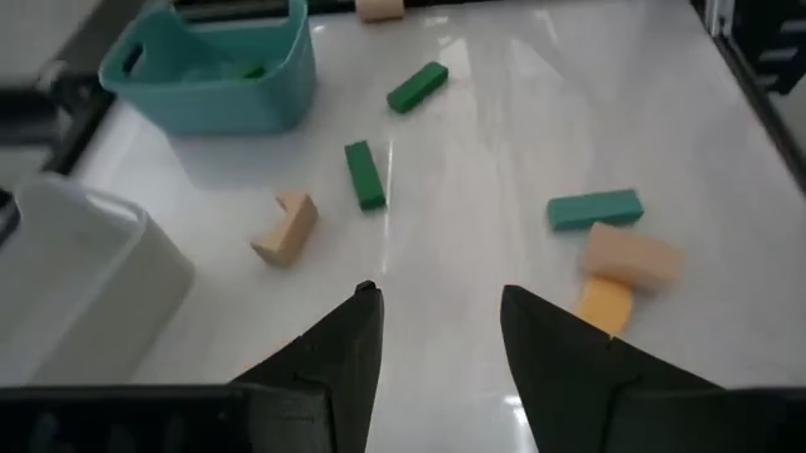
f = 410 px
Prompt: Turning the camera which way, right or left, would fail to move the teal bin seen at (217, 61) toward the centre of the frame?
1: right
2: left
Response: 1

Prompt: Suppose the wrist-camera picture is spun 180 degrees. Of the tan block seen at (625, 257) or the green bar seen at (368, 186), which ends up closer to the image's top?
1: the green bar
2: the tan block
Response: 2

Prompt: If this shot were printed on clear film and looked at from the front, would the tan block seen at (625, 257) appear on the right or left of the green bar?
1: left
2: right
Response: 2

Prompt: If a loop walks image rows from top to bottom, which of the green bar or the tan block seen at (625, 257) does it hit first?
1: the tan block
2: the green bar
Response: 2

